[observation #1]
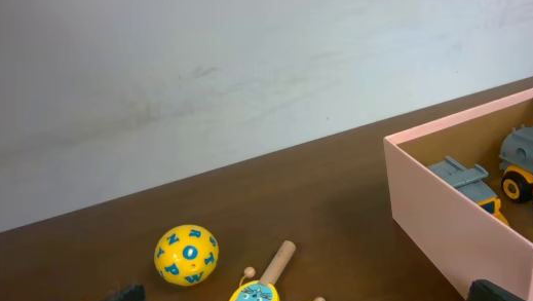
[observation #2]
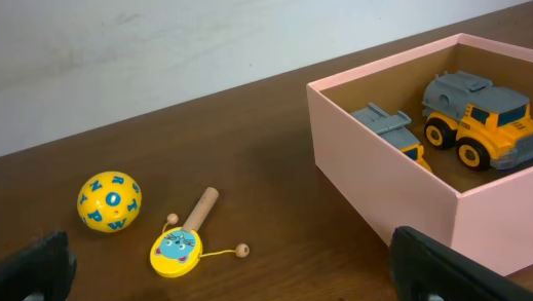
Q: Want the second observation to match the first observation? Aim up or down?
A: up
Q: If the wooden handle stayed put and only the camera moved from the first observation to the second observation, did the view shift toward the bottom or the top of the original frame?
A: the bottom
